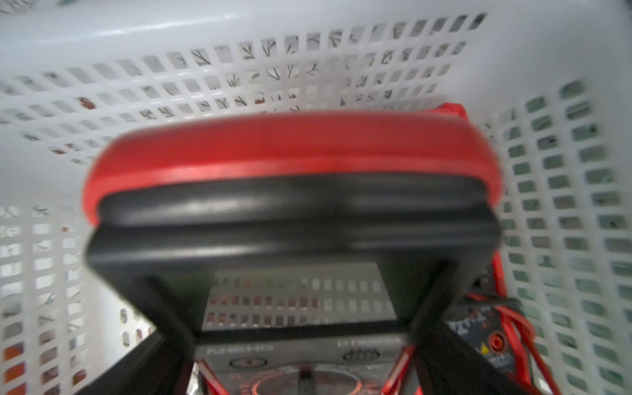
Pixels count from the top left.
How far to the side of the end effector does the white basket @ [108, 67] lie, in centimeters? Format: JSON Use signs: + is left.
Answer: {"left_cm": 8.8}
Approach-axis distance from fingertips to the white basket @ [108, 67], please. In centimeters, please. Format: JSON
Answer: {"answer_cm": 4.6}
